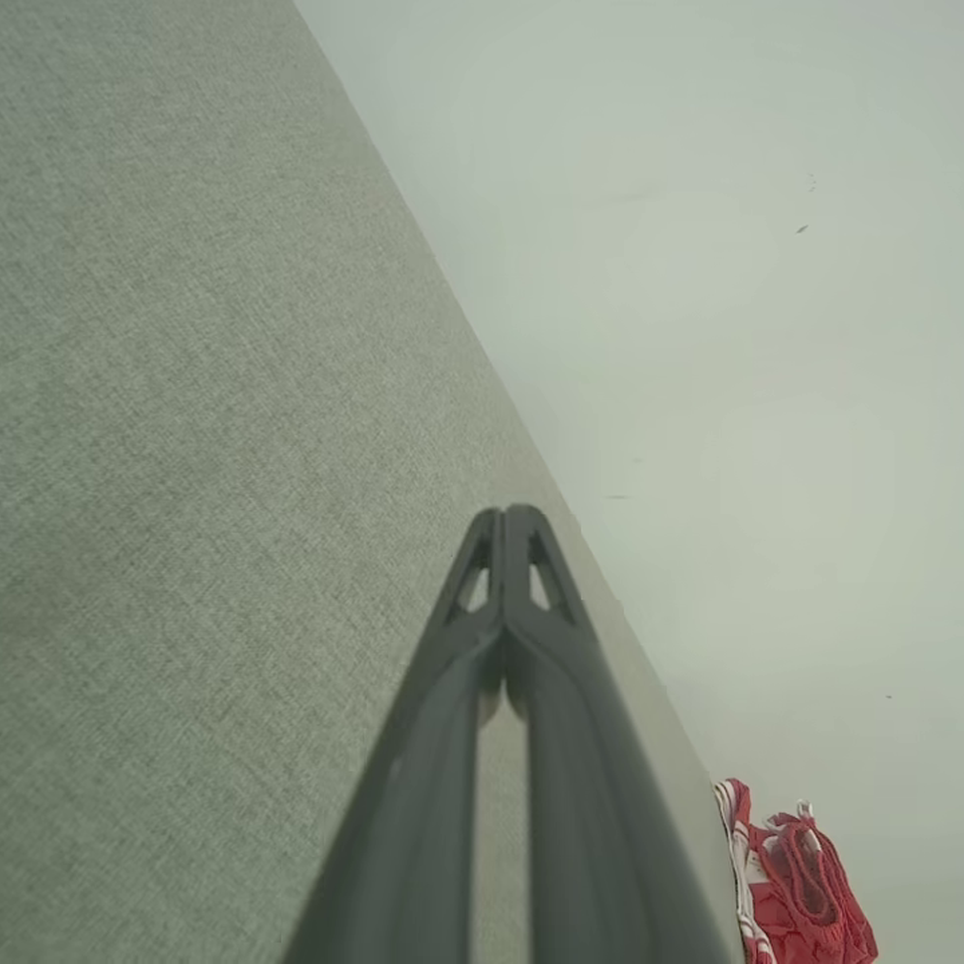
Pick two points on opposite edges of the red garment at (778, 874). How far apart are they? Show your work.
Actual size ≈ 9.4 cm
Opposite edges: (738, 882), (839, 864)
Size in the image = √((839 - 738)² + (882 - 864)²) = 103 px
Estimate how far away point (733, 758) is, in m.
0.817
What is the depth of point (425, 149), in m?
0.534
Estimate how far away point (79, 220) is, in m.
0.191
